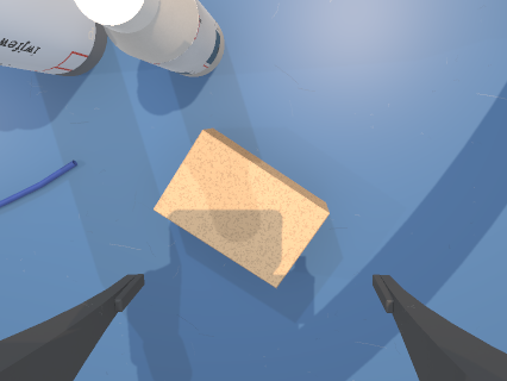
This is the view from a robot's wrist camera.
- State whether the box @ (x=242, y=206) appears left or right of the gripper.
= left
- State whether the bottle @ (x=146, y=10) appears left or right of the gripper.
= left
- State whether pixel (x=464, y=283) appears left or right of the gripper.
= right
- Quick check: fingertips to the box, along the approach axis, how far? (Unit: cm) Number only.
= 11.0
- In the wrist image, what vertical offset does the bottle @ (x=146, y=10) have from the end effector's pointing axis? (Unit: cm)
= 9.8 up
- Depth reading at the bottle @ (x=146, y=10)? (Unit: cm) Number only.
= 14.1
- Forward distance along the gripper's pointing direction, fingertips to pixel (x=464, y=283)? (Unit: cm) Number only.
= 13.6
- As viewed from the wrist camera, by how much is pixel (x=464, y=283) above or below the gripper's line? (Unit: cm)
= 7.2 down
